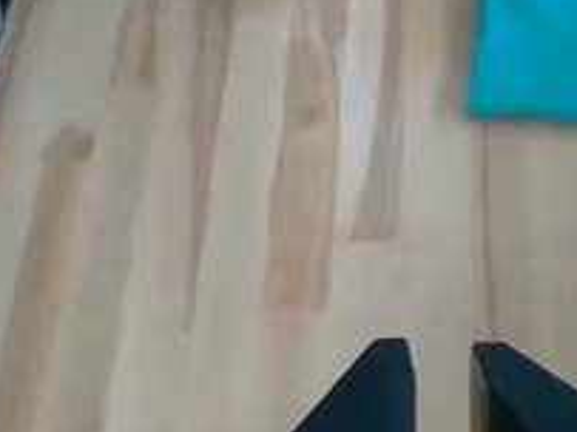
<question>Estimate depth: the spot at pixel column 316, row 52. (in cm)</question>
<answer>68.8 centimeters</answer>
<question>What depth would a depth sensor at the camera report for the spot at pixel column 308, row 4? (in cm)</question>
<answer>71.4 centimeters</answer>
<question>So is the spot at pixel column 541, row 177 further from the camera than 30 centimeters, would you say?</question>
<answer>yes</answer>
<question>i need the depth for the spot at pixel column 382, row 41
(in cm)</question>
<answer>68.2 centimeters</answer>
